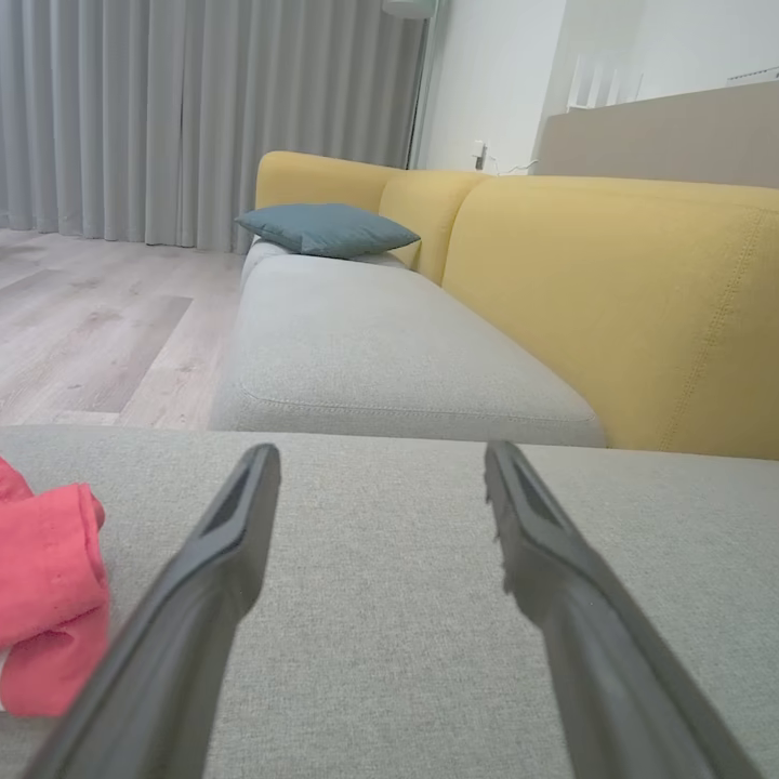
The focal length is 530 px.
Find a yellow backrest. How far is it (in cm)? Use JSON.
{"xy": [694, 295], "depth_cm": 68.7}
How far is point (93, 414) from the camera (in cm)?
123.3
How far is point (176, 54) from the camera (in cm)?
307.0
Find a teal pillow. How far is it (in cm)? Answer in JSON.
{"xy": [314, 228], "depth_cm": 166.8}
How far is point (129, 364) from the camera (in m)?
1.546
